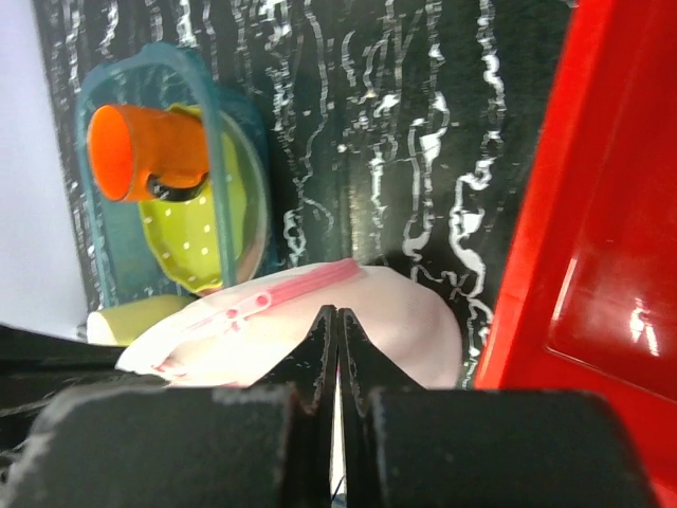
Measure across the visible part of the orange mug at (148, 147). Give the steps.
Physical span ≈ 8.3 cm
Endpoints: (148, 108), (148, 199)
Apparent span = 199 - 108 = 91 px
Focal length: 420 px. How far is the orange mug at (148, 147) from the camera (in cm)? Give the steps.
Depth = focal length * physical span / apparent span = 420 * 8.3 / 91 = 38.3 cm
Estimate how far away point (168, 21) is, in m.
0.454
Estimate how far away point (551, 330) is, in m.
0.268
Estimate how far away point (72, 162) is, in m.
0.672
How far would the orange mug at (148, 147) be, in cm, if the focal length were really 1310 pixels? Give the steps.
Depth = focal length * physical span / apparent span = 1310 * 8.3 / 91 = 119.5 cm
